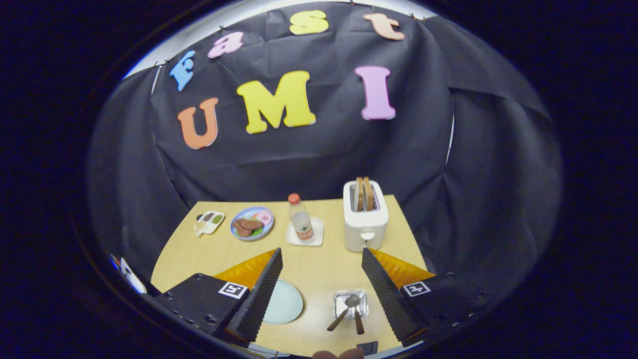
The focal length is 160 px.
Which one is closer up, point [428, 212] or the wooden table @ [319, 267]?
wooden table @ [319, 267]
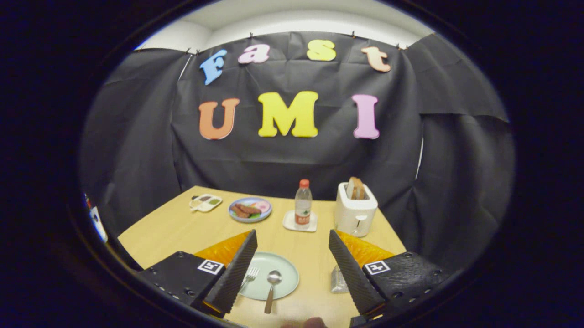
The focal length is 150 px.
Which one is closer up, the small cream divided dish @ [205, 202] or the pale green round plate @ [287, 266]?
pale green round plate
